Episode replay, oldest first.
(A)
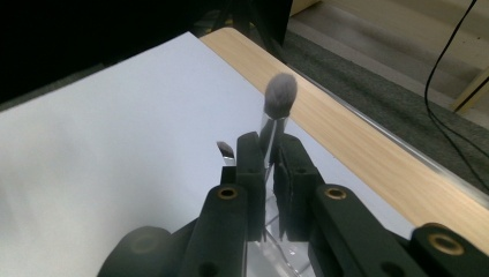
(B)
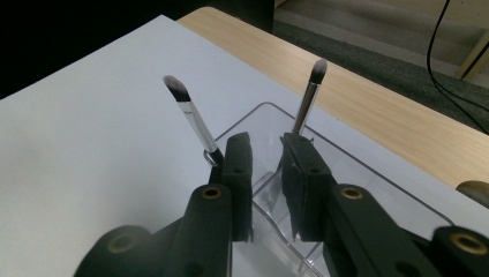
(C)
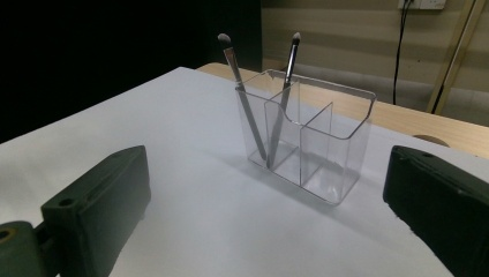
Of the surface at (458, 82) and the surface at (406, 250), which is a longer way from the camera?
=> surface at (458, 82)
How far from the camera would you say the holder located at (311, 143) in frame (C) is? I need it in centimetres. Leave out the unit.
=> 22.6
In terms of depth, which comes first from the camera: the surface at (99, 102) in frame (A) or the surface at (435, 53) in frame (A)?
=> surface at (99, 102) in frame (A)
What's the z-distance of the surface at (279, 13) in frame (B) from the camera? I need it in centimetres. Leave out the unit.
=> 164.6
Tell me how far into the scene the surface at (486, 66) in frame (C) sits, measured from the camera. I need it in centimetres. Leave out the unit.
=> 107.4
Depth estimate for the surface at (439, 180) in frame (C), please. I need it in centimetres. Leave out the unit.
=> 6.9
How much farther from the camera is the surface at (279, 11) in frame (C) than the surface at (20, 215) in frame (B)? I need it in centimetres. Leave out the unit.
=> 123.1
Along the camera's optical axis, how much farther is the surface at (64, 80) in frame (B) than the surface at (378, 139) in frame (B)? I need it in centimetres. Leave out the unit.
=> 10.2
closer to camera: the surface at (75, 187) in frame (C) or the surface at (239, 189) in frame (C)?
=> surface at (75, 187) in frame (C)
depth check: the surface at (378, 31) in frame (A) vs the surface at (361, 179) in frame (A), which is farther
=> surface at (378, 31) in frame (A)
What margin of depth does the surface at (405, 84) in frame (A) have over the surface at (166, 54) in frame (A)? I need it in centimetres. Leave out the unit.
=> 84.8
